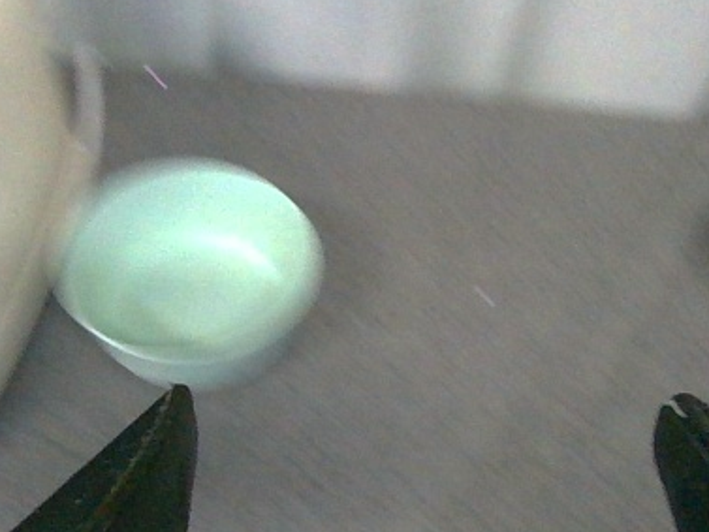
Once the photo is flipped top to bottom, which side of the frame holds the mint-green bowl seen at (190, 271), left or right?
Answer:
left
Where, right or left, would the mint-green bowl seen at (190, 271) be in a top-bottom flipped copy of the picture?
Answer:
left
